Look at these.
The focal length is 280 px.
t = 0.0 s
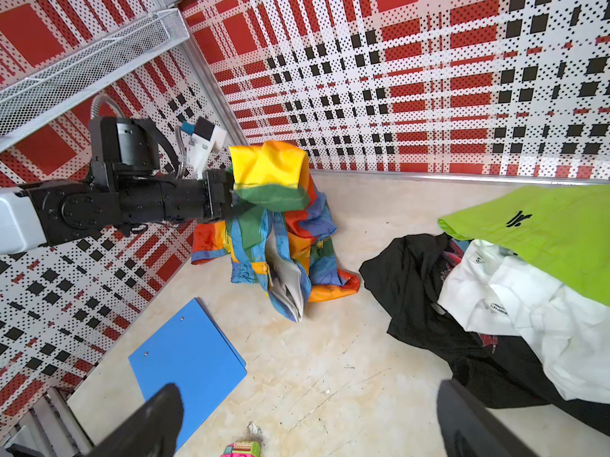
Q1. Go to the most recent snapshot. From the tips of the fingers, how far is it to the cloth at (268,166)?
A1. About 293 mm

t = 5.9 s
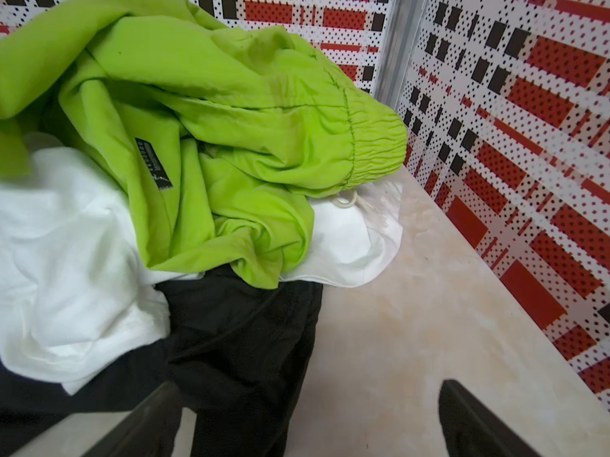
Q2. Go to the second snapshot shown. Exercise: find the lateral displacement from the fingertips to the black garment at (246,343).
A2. Left by 40 mm

